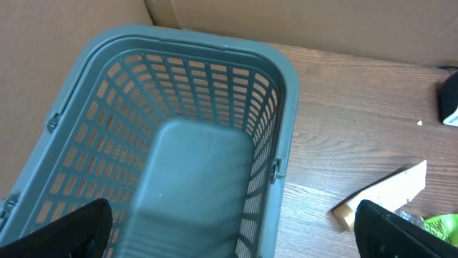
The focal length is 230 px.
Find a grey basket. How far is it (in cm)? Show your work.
Pixel: (278, 79)
Edges: (41, 135), (288, 155)
Size in pixels = sqrt((288 - 41)**2 + (155 - 135)**2) = 248 px
Actual size ~ 27.4 cm
Depth = focal length * actual size / size in pixels = 230 * 27.4 / 248 = 25.4 cm
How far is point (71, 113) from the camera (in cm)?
28.3
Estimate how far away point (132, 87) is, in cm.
40.5
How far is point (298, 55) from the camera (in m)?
0.641
